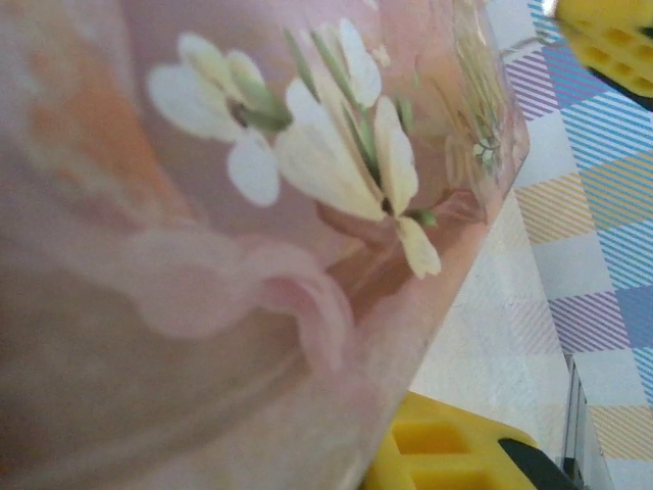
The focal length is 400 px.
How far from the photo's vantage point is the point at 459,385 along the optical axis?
254mm

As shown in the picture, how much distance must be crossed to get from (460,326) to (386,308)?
0.239 m

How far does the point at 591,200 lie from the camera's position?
21.47 inches

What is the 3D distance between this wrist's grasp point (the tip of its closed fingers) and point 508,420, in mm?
283

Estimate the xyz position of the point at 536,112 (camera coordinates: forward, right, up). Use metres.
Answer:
(0.558, 0.303, 0.187)

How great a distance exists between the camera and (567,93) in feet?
1.749

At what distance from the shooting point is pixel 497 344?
0.333 metres

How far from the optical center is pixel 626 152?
513 millimetres

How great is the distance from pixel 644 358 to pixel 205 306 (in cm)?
70.5

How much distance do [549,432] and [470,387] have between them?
20.4cm

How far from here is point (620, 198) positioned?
0.527 metres

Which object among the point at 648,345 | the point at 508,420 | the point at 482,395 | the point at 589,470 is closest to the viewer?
the point at 482,395

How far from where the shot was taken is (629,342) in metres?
0.559

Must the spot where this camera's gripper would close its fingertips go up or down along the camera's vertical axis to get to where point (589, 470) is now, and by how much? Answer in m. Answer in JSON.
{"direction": "down", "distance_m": 0.245}

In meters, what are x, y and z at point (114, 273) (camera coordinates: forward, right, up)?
(0.040, -0.021, -0.003)

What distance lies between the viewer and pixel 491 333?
1.075ft

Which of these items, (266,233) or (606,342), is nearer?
(266,233)

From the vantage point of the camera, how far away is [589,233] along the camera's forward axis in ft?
1.822

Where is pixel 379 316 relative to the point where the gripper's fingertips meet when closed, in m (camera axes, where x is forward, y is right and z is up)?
(-0.033, 0.008, 0.025)

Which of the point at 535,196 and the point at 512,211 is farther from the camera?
the point at 535,196

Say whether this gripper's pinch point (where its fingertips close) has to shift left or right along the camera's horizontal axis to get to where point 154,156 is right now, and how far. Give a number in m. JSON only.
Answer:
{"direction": "left", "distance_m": 0.019}

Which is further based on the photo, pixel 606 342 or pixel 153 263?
pixel 606 342

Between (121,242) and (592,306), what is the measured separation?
2.231ft

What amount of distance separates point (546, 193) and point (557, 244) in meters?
0.077

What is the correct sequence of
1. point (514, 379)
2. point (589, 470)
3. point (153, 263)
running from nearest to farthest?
point (153, 263), point (514, 379), point (589, 470)

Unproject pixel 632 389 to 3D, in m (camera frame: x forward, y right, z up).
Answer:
(0.570, 0.448, -0.206)

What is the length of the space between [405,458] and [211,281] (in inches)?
1.52
